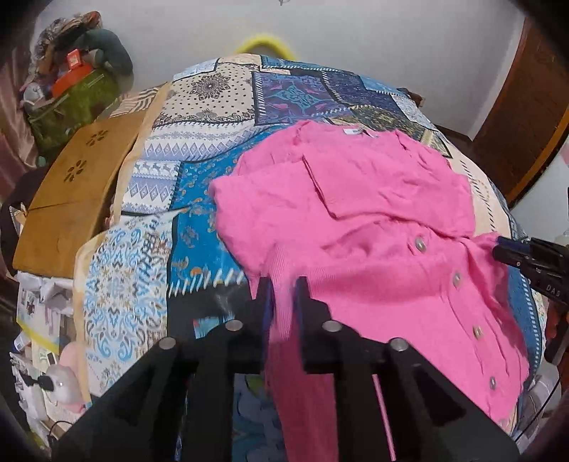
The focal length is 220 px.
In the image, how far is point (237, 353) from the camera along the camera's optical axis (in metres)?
0.065

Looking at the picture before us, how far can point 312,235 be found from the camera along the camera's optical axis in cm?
18.2

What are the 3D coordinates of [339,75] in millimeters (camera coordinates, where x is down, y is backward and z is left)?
(-466, -530, -164)

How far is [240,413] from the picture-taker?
0.106m

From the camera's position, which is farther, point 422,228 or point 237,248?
point 422,228

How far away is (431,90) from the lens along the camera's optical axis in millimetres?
1212

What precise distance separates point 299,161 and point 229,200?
0.092 m

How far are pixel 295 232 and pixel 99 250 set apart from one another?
242 millimetres

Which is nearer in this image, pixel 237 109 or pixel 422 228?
pixel 422 228

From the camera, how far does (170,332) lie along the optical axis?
0.555ft

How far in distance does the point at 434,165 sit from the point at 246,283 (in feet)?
1.064

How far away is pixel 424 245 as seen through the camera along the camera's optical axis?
184 millimetres

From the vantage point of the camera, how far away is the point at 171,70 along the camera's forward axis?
0.976 m

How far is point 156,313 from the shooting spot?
0.596ft

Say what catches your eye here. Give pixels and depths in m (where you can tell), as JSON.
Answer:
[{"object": "patchwork bedspread", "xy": [198, 106], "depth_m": 0.417}, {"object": "brown cardboard box", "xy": [75, 185]}]

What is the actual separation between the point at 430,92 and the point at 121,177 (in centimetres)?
202.8

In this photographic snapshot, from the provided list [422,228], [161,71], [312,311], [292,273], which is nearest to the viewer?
[312,311]

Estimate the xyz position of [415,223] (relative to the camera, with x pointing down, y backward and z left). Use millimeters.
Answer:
(-7, -199, -135)
